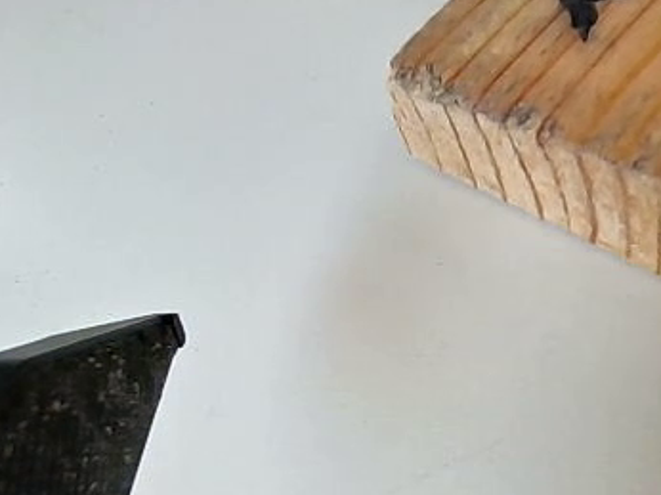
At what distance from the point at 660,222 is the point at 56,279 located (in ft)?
0.49

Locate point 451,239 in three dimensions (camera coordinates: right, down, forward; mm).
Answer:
(26, -2, 124)

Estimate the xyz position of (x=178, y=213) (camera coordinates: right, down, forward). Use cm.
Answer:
(-4.0, -0.9, 16.5)

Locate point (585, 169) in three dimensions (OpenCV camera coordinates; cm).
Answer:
(4.4, -1.4, 9.6)

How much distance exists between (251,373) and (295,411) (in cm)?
1.4

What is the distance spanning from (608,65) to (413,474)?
0.08 m

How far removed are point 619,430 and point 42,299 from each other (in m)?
0.14

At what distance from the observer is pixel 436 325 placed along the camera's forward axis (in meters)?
0.11

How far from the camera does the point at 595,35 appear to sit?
0.10 meters

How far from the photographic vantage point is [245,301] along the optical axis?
136 millimetres

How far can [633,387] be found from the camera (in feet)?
0.30

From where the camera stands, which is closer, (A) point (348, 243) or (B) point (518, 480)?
(B) point (518, 480)

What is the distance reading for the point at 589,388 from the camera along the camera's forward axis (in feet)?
0.31

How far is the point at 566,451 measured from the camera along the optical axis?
9.1 centimetres

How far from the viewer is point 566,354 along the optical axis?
0.10m

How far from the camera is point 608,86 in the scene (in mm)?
97

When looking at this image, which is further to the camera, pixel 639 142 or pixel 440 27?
pixel 440 27

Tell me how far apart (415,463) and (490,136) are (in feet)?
0.21

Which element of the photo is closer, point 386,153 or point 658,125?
point 658,125

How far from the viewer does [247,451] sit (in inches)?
4.52
